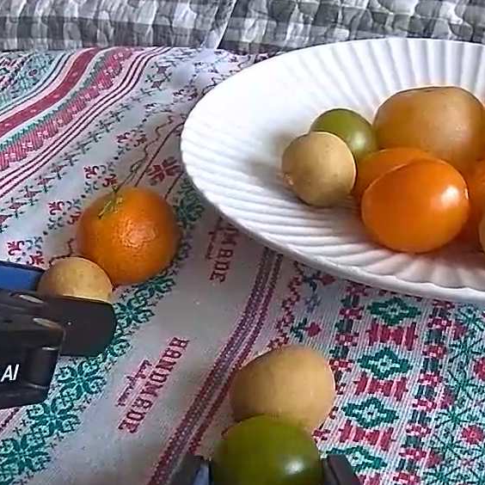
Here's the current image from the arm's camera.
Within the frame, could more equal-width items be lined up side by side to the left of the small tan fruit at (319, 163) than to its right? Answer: yes
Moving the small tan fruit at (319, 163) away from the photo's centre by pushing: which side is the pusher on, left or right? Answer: left
